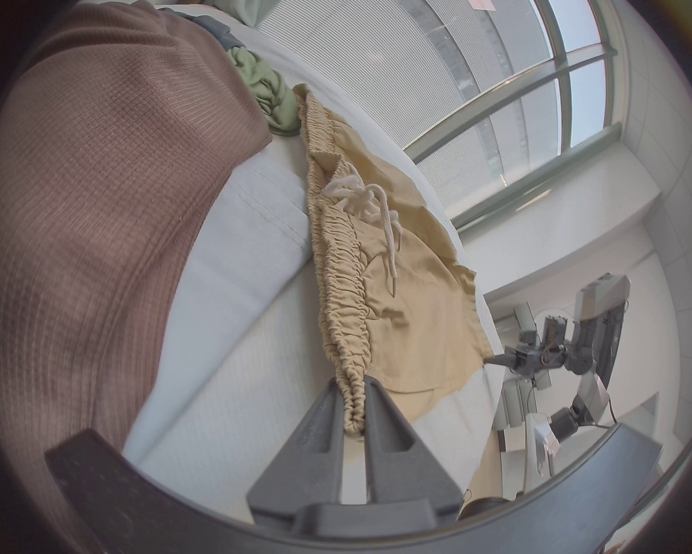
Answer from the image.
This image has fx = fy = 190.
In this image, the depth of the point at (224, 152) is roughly 7.5 cm.
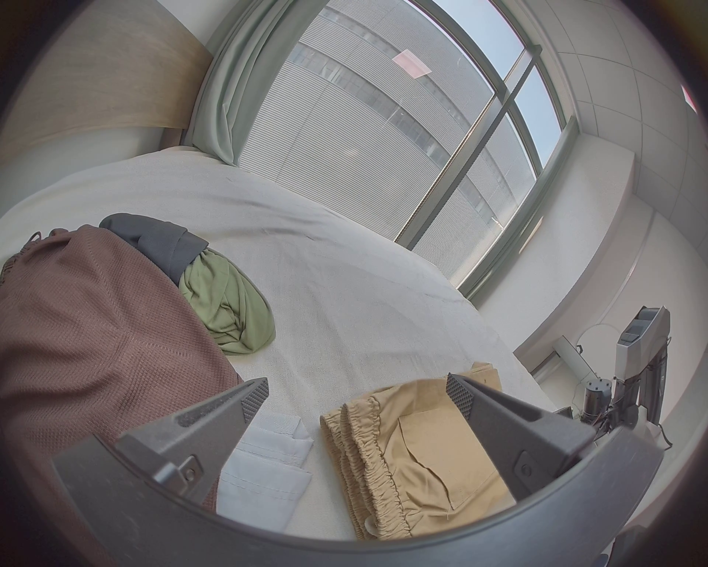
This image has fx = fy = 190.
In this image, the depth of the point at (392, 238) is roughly 148.7 cm.
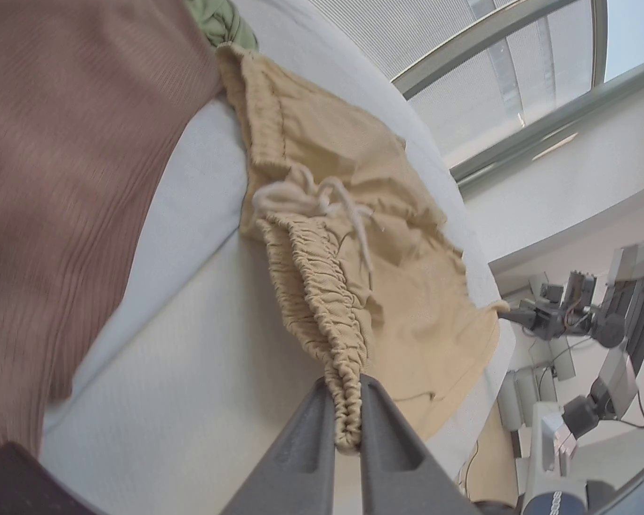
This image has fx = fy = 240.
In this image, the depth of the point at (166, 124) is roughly 10.0 cm.
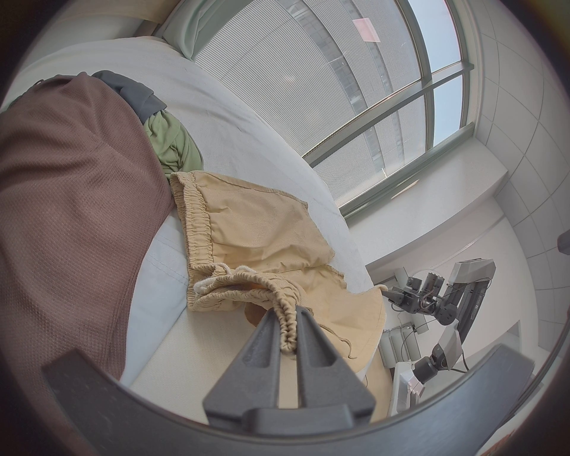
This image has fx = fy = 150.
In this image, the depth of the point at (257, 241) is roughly 22.9 cm.
